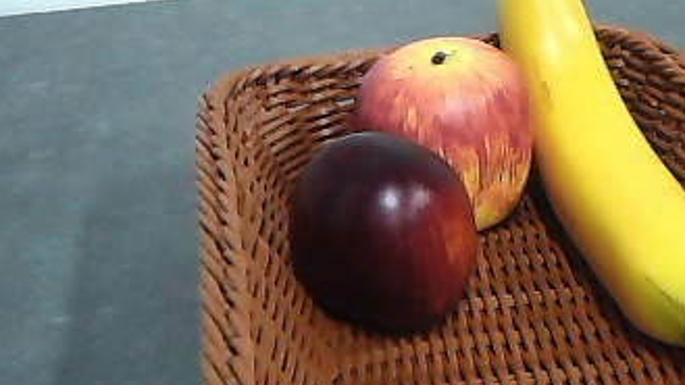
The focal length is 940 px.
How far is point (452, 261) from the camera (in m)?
0.307
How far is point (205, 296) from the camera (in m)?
0.262
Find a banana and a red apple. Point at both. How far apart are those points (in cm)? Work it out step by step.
Banana: pixel (658, 257), depth ≈ 29.3 cm
Red apple: pixel (450, 92), depth ≈ 34.1 cm
Gap across the image ≈ 8.4 cm
Depth gap = 34.1 − 29.3 = 4.8 cm
Straight-line distance = √(gap across the image² + depth gap²) = √(8.4² + 4.8²) = 9.7 cm
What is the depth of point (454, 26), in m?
0.603
